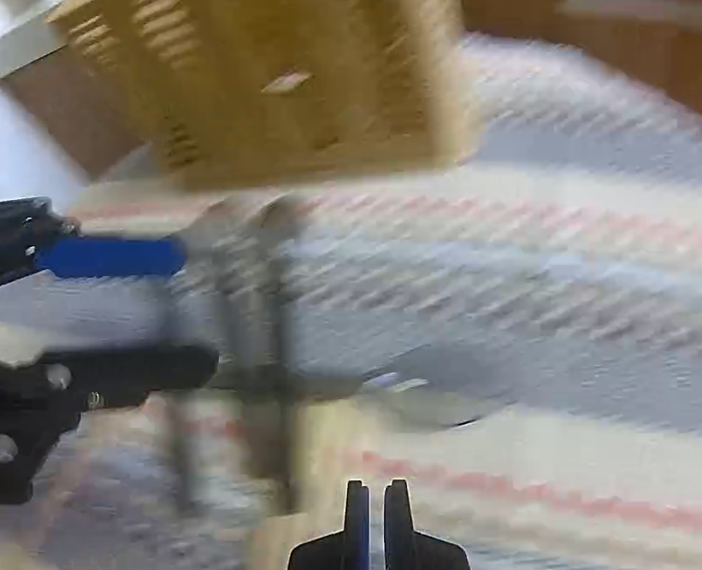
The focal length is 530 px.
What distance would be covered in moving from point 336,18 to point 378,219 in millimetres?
100

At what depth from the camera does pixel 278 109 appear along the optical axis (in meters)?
0.245

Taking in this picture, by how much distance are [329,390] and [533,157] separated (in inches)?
5.99

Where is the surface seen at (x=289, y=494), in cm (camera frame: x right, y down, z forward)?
(-2.4, 7.9, 19.0)

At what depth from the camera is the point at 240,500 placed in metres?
0.195

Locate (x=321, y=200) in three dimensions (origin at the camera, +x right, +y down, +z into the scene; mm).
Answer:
(-16, -45, 275)

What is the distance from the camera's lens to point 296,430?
0.204 metres

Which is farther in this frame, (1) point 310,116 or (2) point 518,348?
(1) point 310,116

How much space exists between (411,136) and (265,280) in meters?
0.100

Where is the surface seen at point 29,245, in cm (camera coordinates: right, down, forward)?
(-12.1, -2.0, 17.4)

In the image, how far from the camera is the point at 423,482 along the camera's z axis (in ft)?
0.585

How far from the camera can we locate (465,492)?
17.1 centimetres

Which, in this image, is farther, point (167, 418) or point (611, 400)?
point (167, 418)

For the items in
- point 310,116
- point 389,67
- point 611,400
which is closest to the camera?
point 611,400

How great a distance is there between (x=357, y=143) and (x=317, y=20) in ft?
0.241

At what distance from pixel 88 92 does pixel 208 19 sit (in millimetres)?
423

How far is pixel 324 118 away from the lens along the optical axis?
0.247 meters

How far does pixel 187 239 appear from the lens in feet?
0.963

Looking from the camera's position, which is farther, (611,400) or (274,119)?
(274,119)

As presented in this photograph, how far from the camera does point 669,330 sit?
7.10 inches

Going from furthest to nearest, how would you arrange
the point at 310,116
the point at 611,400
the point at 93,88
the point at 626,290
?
the point at 93,88 → the point at 310,116 → the point at 626,290 → the point at 611,400

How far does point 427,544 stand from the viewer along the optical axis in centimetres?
9.1

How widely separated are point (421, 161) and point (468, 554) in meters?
0.185
